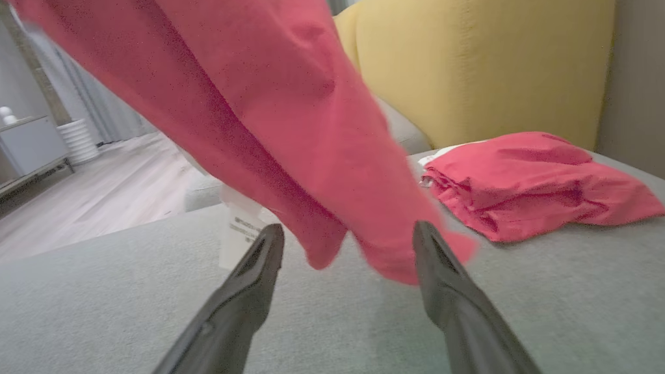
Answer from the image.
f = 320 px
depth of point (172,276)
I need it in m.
about 0.308m
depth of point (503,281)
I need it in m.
about 0.223m
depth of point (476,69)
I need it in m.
about 0.569m
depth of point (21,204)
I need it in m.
about 2.223m
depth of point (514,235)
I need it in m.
about 0.252m
